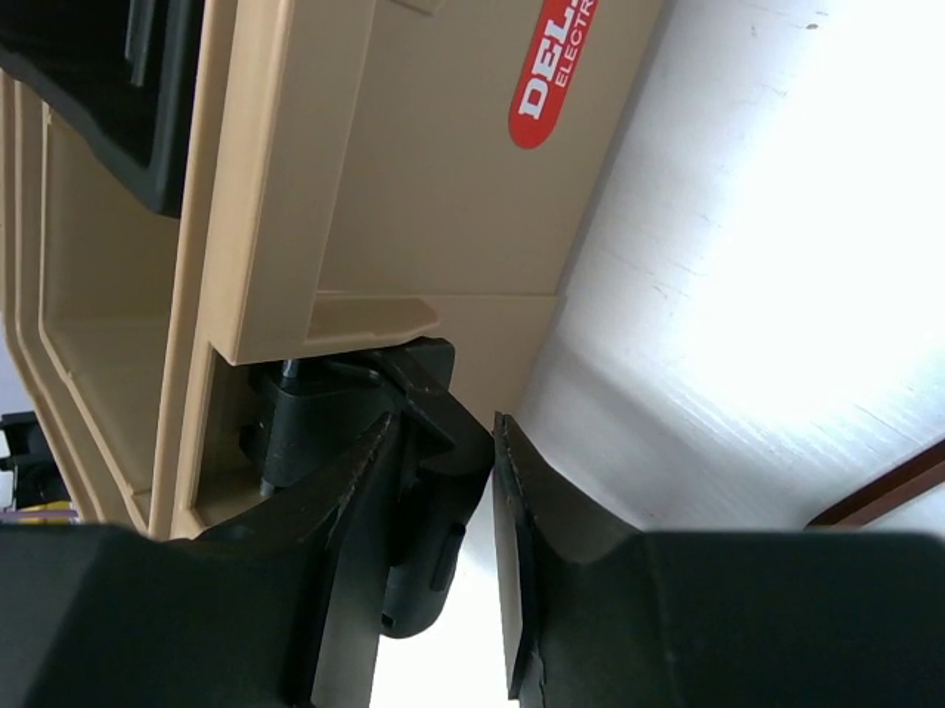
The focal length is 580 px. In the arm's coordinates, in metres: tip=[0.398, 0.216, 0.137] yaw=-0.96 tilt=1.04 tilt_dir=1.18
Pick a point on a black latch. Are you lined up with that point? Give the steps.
Black latch: at (430, 444)
Where the gripper would land if lowered straight down: (660, 387)
Error right in the image ≈ 0.007 m, ignoring height (the point only appears left of the landing spot because of the viewpoint)
Error up in the image ≈ -0.002 m
Image right, in the arm's axes = (cos(yaw), sin(yaw)) = (cos(-0.96), sin(-0.96)) = (0.574, -0.819)
Image up, in the arm's axes = (-sin(yaw), cos(yaw)) = (0.819, 0.574)
Move = error right * image right + error up * image up = 0.007 * (0.574, -0.819) + (-0.002) * (0.819, 0.574) = (0.002, -0.007) m
New position = tip + move = (0.398, 0.216) + (0.002, -0.007) = (0.400, 0.209) m
Distance to move = sqrt(0.002^2 + (-0.007)^2) = 0.007 m
Lined up (within 0.02 m)? 0.007 < 0.02, so yes
